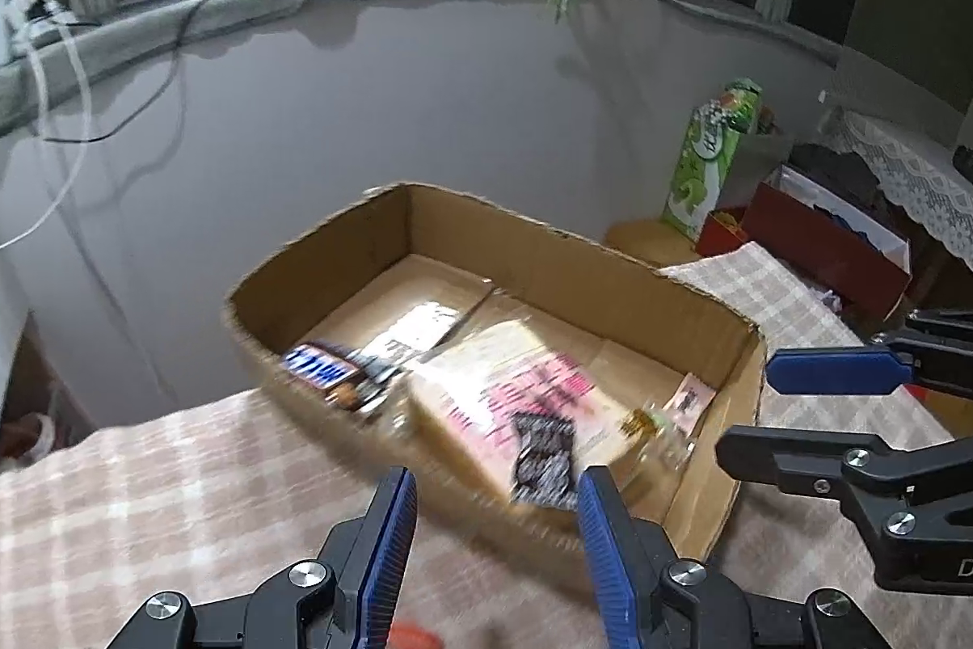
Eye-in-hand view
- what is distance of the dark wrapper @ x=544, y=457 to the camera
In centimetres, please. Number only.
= 18.6
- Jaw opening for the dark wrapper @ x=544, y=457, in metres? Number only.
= 0.023
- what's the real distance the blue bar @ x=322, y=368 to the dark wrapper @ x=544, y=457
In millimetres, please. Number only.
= 117
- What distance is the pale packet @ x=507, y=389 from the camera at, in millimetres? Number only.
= 224
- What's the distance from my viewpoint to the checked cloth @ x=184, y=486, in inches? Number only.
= 8.5
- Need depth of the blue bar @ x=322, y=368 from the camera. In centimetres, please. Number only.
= 23.1
